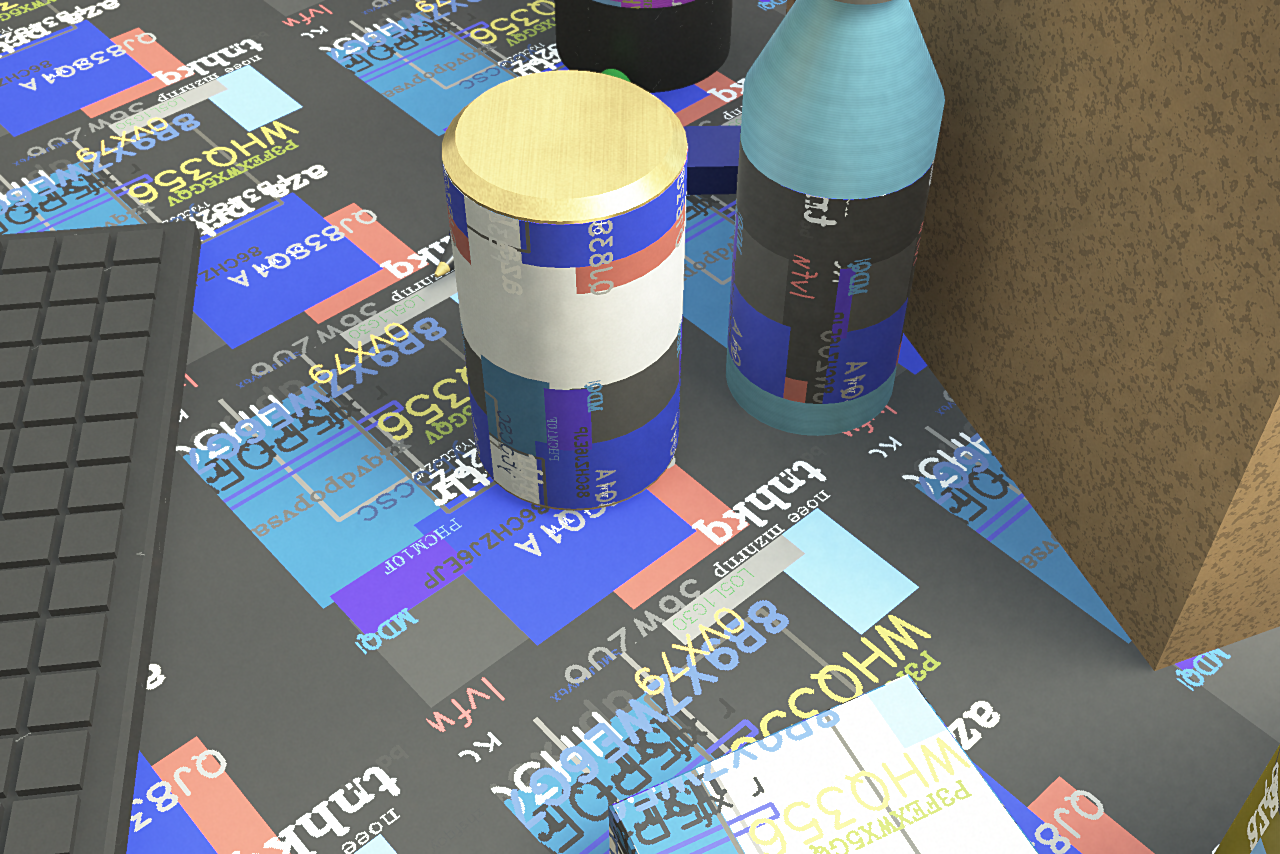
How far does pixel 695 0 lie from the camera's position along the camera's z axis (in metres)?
0.594

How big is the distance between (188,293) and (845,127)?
0.247m

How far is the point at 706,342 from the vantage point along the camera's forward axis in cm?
51.5

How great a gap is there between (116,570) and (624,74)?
0.988 feet

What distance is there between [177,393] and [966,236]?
0.853 ft

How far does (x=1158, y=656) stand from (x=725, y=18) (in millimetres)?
329

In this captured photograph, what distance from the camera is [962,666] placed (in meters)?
0.423

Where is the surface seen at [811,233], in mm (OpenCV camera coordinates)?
(49, -56, 424)

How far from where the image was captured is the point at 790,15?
40.4 cm

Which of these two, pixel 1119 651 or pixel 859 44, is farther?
pixel 1119 651

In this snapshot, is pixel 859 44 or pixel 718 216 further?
pixel 718 216

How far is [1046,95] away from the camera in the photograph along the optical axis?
1.301ft

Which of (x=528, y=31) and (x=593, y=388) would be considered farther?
(x=528, y=31)

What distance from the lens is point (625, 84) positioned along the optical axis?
0.409 meters

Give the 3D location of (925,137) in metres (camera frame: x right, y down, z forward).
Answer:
(0.079, -0.080, 0.410)

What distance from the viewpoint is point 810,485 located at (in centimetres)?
47.0

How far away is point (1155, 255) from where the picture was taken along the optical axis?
0.370 m
